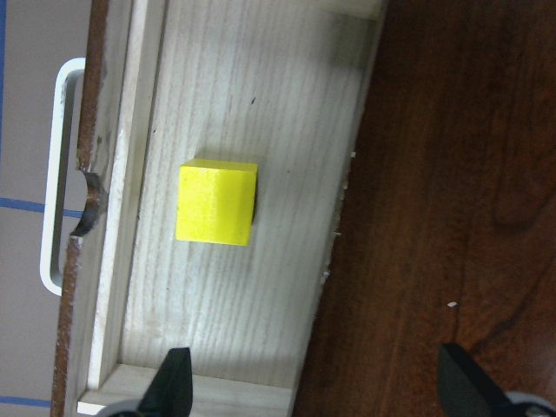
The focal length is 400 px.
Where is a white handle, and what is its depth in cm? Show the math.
Position in the image: (70, 71)
Edge pixels: (47, 289), (71, 59)
Size in pixels = √((71 − 47)² + (289 − 59)²) = 231 px
True size ≈ 16.0 cm
Depth = focal length × true size / size in pixels = 400 × 16.0 / 231 = 27.7 cm
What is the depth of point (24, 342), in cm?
45.3
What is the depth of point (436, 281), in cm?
24.3
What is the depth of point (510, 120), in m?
0.22
